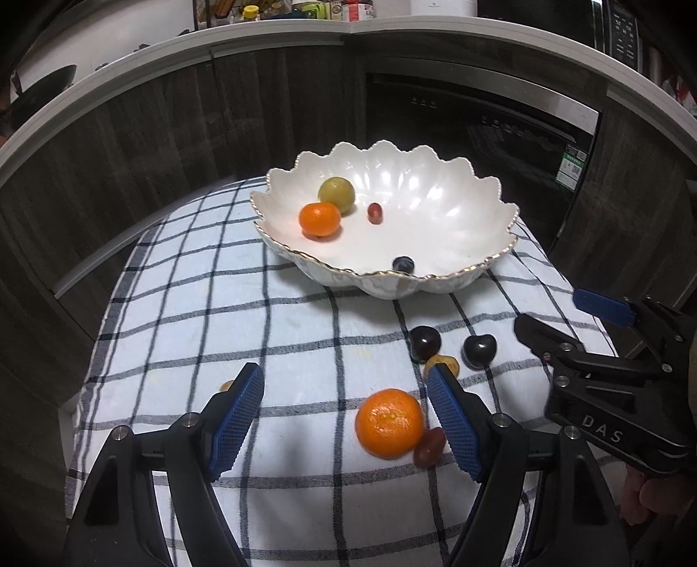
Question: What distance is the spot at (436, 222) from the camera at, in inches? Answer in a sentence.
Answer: The distance from the camera to the spot at (436, 222) is 12.5 in.

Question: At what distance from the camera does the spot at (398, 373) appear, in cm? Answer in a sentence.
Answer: The distance between the lens and the spot at (398, 373) is 19.9 cm.

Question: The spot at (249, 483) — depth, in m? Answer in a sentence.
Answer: Relative to the camera, the spot at (249, 483) sits at a depth of 0.141 m.

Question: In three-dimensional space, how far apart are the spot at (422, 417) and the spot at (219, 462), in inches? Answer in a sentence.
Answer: The real-world distance between the spot at (422, 417) and the spot at (219, 462) is approximately 4.9 in.

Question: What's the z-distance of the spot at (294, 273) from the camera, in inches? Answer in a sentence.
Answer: The camera is separated from the spot at (294, 273) by 10.8 in.

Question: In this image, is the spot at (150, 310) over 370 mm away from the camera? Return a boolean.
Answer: False

